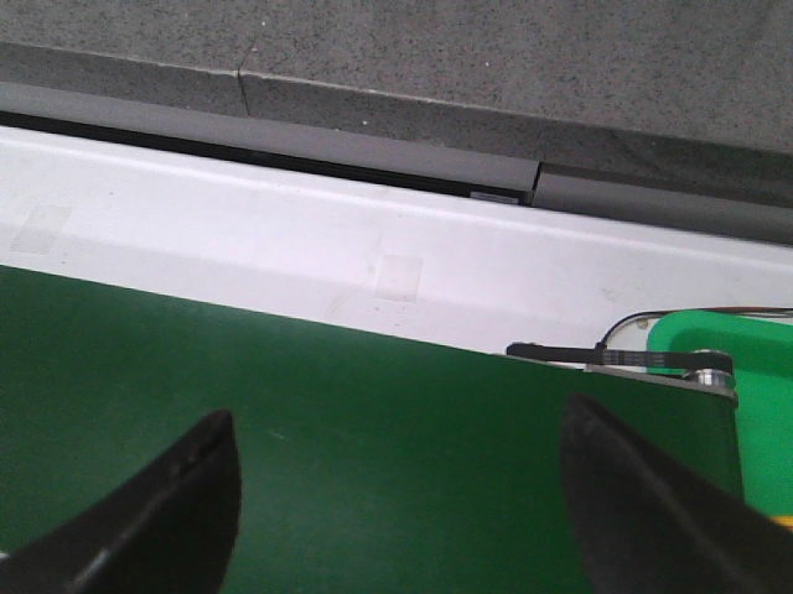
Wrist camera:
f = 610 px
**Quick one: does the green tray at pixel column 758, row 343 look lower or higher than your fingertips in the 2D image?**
Higher

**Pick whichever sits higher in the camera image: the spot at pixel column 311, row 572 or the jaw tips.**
The jaw tips

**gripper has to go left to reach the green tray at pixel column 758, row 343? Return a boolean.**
False

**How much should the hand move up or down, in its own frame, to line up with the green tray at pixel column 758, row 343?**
Down: 99 mm

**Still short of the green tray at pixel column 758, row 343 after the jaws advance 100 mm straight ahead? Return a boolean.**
True

